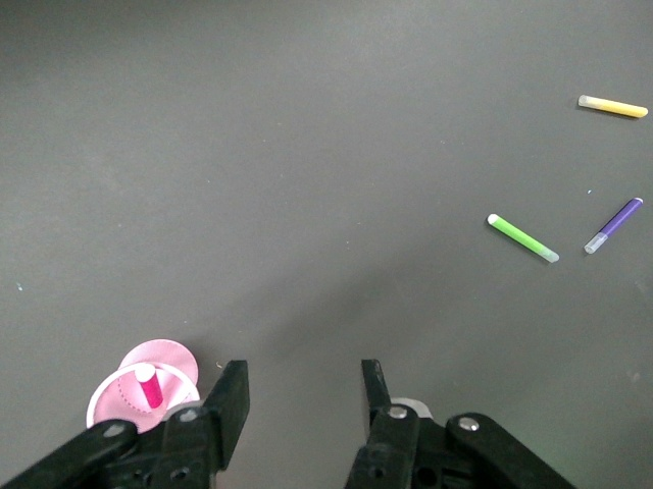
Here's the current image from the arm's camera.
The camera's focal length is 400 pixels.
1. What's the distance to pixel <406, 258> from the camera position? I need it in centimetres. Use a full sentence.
The z-distance from the camera to pixel <406, 258> is 51.2 centimetres.
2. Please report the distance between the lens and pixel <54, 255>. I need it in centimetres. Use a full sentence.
Pixel <54, 255> sits 40.3 centimetres from the camera.
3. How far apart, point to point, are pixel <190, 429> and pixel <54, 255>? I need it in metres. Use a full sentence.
Taking depth into account, pixel <190, 429> and pixel <54, 255> are 0.384 metres apart.
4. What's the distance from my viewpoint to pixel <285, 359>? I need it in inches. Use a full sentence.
Pixel <285, 359> lies at roughly 18.2 inches from the camera.
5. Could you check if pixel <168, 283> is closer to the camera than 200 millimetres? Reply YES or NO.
NO
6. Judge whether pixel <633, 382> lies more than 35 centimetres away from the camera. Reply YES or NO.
YES
